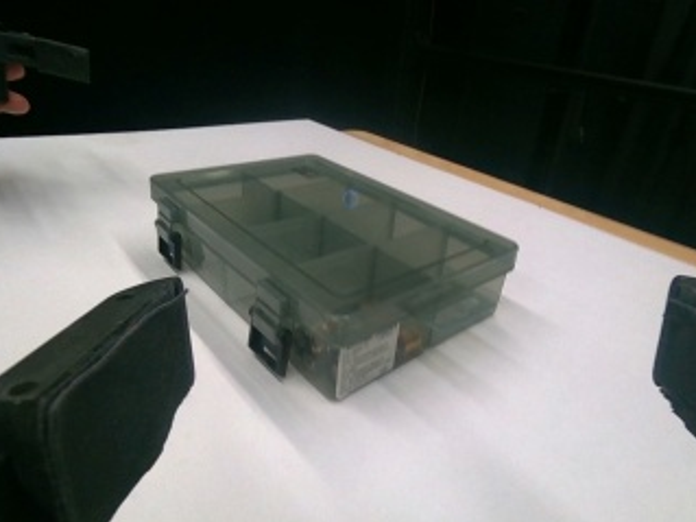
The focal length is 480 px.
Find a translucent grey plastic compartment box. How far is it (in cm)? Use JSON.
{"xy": [354, 274], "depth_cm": 22.3}
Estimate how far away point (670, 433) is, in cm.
21.4
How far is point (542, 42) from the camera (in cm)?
146.5
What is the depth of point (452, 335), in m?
0.26
